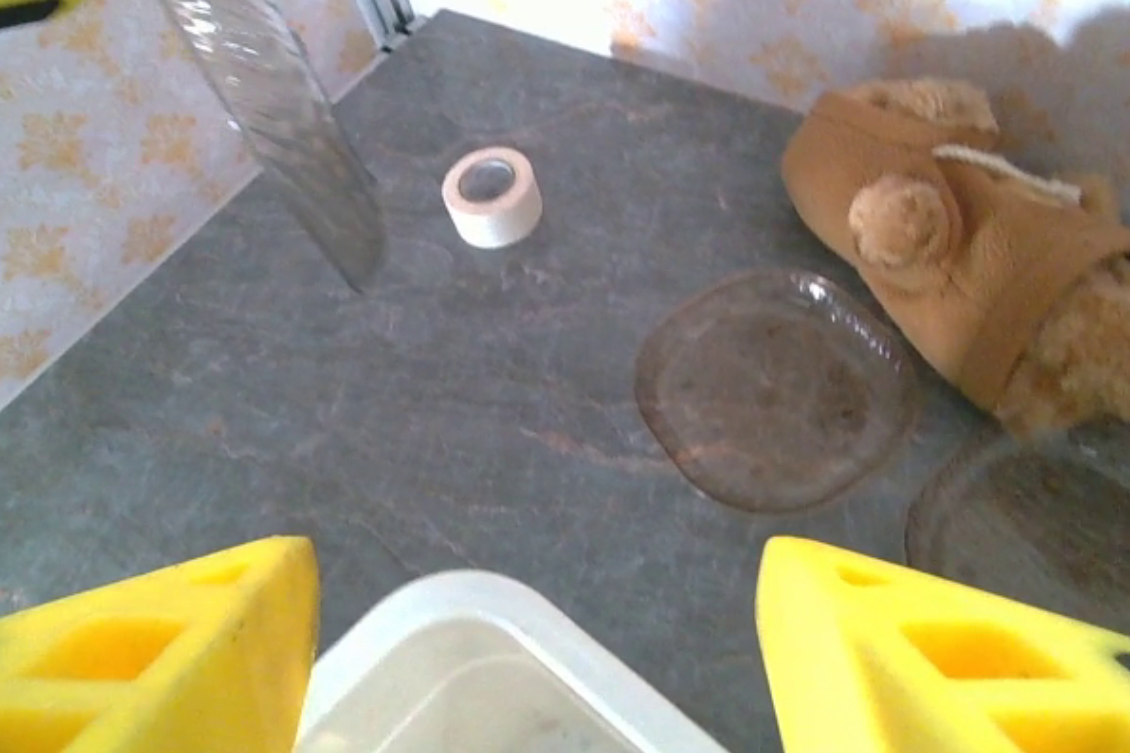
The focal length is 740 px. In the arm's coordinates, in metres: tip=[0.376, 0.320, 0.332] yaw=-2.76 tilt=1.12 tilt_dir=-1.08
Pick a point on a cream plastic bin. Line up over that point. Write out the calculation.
Cream plastic bin: at (463, 664)
Where the gripper would land: (649, 721)
Error right in the image ≈ -0.065 m
Error up in the image ≈ 0.023 m
Image right, in the arm's axes = (cos(yaw), sin(yaw)) = (cos(-2.76), sin(-2.76)) = (-0.928, -0.372)
Image up, in the arm's axes = (-sin(yaw), cos(yaw)) = (0.372, -0.928)
Move = error right × image right + error up × image up = -0.065 × (-0.928, -0.372) + 0.023 × (0.372, -0.928) = (0.069, 0.003) m
New position = tip + move = (0.376, 0.320) + (0.069, 0.003) = (0.445, 0.323) m
Length of the move = √(0.069² + 0.003²) = 0.069 m
Lined up to begin with (within 0.02 m)? 0.069 ≥ 0.02, so no
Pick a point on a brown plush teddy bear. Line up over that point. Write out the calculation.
Brown plush teddy bear: at (998, 266)
Where the gripper would land: (649, 721)
Error right in the image ≈ 0.172 m
Error up in the image ≈ 0.190 m
Image right, in the arm's axes = (cos(yaw), sin(yaw)) = (cos(-2.76), sin(-2.76)) = (-0.928, -0.372)
Image up, in the arm's axes = (-sin(yaw), cos(yaw)) = (0.372, -0.928)
Move = error right × image right + error up × image up = 0.172 × (-0.928, -0.372) + 0.190 × (0.372, -0.928) = (-0.089, -0.240) m
New position = tip + move = (0.376, 0.320) + (-0.089, -0.240) = (0.287, 0.080) m
Length of the move = √((-0.089)² + (-0.240)²) = 0.256 m
Lined up to begin with (within 0.02 m)? 0.256 ≥ 0.02, so no
